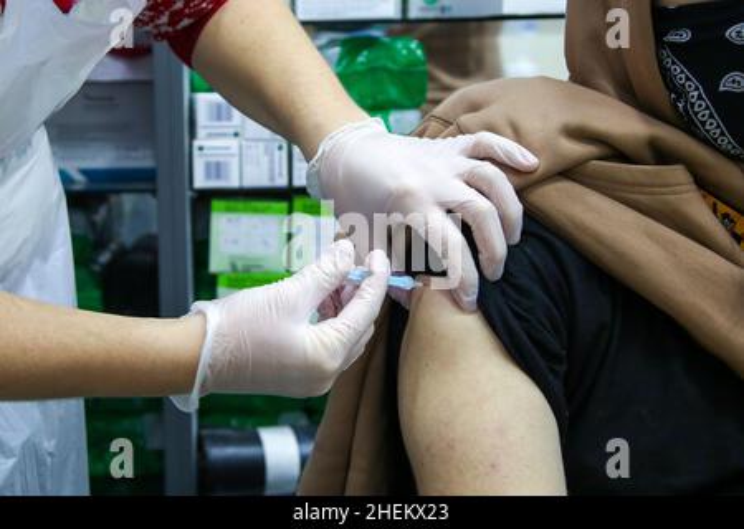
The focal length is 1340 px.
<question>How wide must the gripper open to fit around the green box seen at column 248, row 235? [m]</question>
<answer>~0.10 metres</answer>
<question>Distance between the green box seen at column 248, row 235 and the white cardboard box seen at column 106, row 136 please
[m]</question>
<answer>~0.22 metres</answer>
